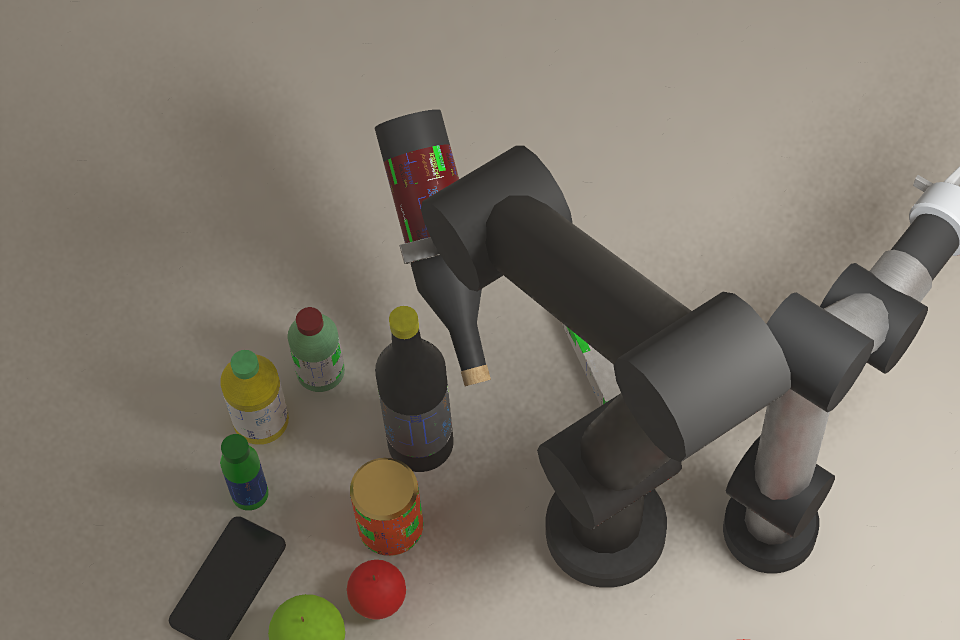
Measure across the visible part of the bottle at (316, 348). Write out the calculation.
True size ~ 5.4 cm
Edges: (292, 355), (339, 343)
Size in the image = sqrt((339 - 292)**2 + (355 - 343)**2) = 49 px
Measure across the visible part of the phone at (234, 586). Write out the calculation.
True size ~ 7.0 cm
Edges: (201, 566), (253, 598)
Size in the image = sqrt((253 - 201)**2 + (598 - 566)**2) = 61 px
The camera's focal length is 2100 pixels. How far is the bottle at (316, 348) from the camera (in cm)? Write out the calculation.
Distance = focal length * true size / size in the image = 2100 * 5.4 / 49 = 231.4 cm
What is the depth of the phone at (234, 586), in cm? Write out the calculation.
Distance = focal length * true size / size in the image = 2100 * 7.0 / 61 = 241.0 cm
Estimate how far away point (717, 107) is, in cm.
261.3
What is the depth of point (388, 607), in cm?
227.2
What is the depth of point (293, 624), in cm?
223.2
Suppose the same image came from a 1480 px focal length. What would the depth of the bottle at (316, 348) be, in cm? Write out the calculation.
Distance = focal length * true size / size in the image = 1480 * 5.4 / 49 = 163.1 cm
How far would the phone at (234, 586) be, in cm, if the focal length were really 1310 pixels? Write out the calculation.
Distance = focal length * true size / size in the image = 1310 * 7.0 / 61 = 150.3 cm
